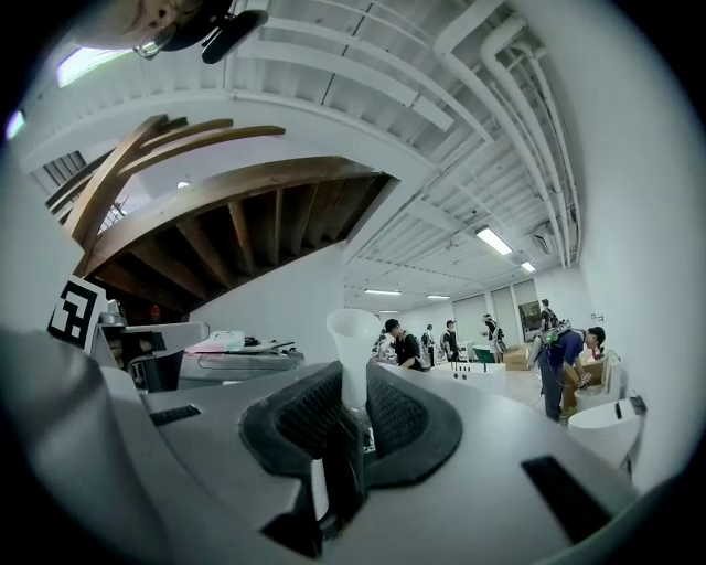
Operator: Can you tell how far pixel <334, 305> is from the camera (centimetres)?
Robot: 218 centimetres
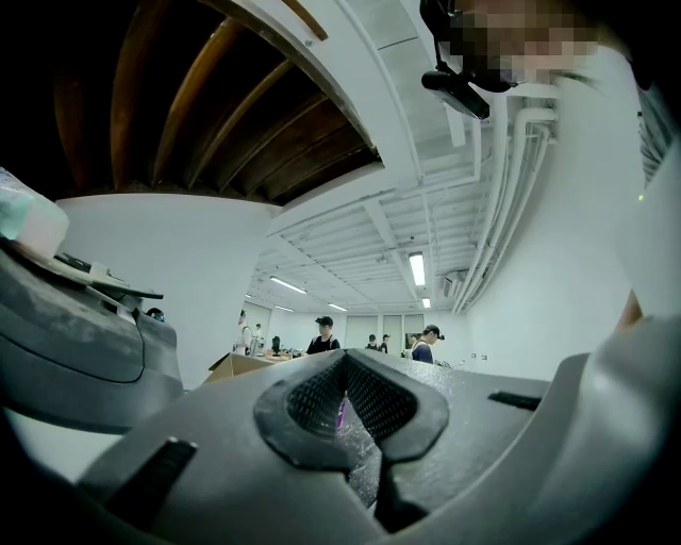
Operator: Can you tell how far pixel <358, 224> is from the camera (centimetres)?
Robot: 215 centimetres
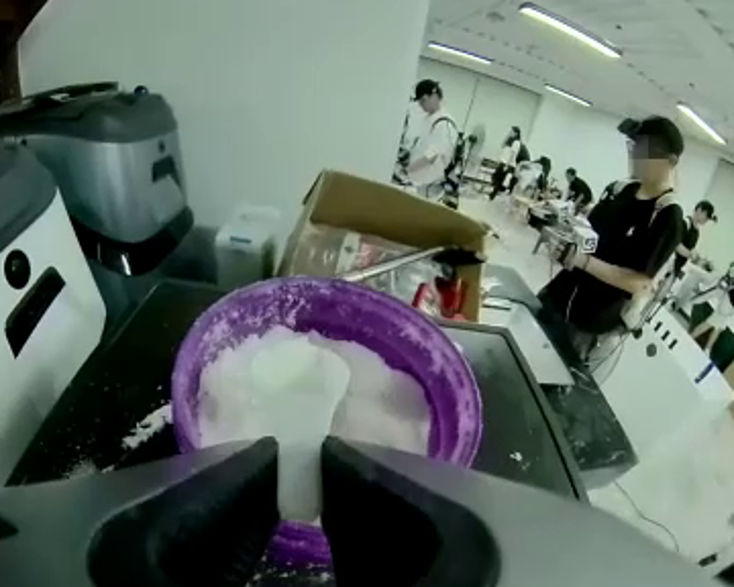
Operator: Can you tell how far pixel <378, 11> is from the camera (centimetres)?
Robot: 93 centimetres
